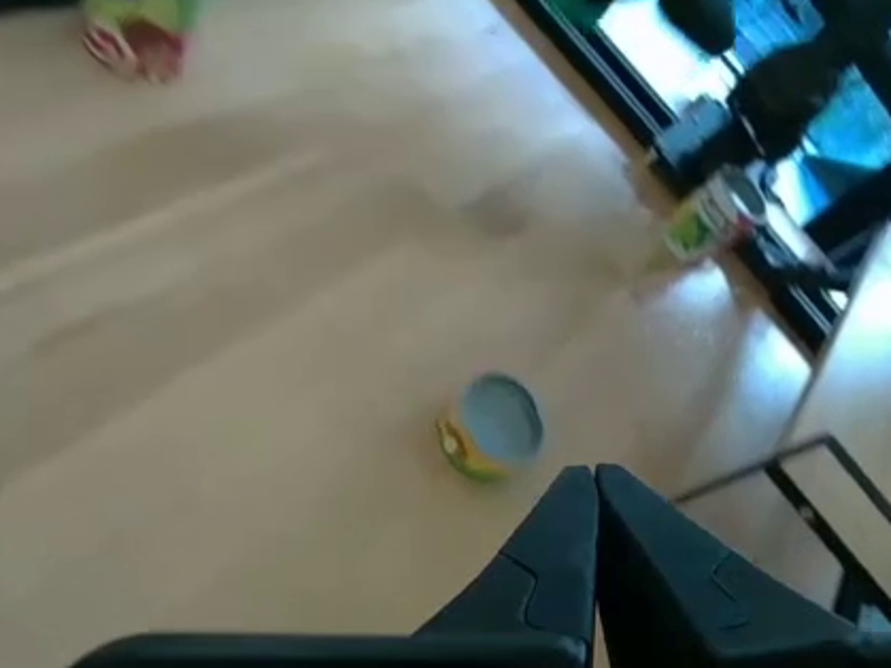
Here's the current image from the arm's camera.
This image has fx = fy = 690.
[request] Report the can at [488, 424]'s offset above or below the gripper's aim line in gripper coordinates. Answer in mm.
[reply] Shift 124 mm down.
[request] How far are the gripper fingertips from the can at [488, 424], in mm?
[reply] That's about 332 mm.
